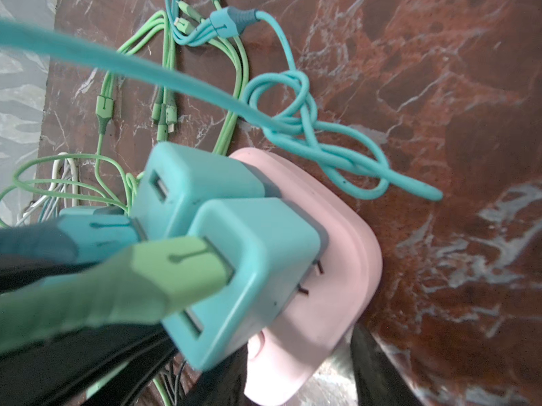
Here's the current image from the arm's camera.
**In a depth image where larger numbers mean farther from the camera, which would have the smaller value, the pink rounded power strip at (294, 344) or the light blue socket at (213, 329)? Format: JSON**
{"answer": "the light blue socket"}

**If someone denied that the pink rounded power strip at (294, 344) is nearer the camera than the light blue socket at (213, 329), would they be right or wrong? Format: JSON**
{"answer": "right"}

